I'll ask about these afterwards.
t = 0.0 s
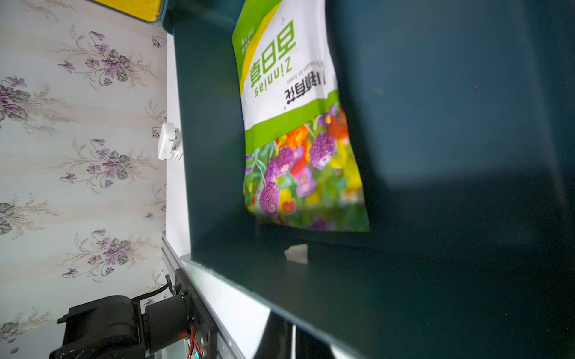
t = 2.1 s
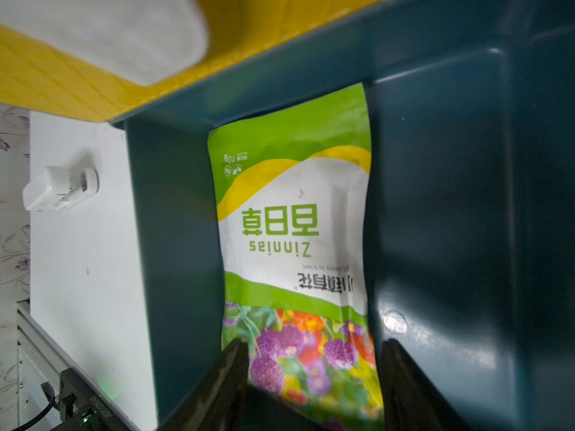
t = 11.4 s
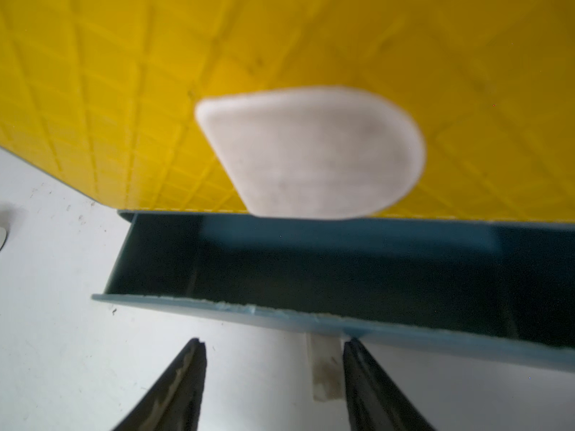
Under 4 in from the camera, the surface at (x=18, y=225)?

No

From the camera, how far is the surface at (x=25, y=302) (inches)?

Around 6.9 in

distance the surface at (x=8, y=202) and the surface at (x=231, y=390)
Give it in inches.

Around 11.3 in

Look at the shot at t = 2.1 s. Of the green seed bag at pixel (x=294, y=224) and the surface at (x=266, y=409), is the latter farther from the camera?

Yes

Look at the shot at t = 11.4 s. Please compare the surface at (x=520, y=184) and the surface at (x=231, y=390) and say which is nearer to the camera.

The surface at (x=520, y=184)

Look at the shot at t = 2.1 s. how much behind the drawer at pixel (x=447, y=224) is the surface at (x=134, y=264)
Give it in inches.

Around 6.3 in

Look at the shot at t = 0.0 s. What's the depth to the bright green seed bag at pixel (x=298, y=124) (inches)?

Around 4.7 in

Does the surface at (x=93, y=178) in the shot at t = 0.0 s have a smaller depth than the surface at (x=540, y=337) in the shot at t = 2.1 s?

No

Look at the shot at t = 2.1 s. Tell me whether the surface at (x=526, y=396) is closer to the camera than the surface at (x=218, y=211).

Yes

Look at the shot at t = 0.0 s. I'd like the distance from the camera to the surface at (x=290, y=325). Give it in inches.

Around 2.6 in

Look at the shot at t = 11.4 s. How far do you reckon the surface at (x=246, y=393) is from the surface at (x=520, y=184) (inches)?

Around 5.6 in

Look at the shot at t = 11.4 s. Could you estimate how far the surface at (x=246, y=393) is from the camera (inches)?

Around 5.2 in

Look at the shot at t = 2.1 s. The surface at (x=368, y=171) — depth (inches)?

Around 4.8 in

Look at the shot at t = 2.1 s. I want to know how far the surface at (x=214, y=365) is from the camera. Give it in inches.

Around 3.3 in

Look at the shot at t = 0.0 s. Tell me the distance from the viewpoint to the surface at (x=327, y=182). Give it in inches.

Around 4.1 in

